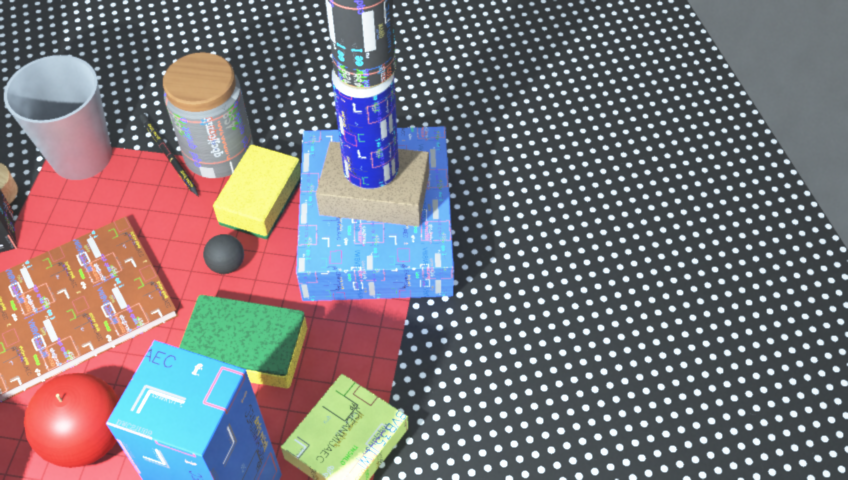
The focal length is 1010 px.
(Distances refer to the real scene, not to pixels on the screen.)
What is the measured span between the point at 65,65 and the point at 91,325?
277 mm

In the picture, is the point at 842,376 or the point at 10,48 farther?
the point at 10,48

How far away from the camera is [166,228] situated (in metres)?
1.040

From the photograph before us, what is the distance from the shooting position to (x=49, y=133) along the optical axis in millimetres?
998

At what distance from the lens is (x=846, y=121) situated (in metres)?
2.188

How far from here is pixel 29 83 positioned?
1036 mm

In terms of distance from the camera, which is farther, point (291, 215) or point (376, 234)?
point (291, 215)

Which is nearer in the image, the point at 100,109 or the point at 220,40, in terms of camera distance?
the point at 100,109

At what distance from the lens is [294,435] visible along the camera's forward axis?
87.7cm

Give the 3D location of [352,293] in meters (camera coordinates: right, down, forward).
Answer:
(-0.069, 0.052, 0.978)

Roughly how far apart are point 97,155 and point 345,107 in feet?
1.112

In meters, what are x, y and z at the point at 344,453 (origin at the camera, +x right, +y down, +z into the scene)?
(-0.068, 0.183, 0.867)

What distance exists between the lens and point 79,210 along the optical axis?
105.4 cm

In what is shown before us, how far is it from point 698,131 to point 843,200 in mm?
1113

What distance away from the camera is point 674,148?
109.2 centimetres

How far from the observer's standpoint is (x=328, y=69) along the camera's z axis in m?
1.166

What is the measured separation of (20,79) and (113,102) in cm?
13.0
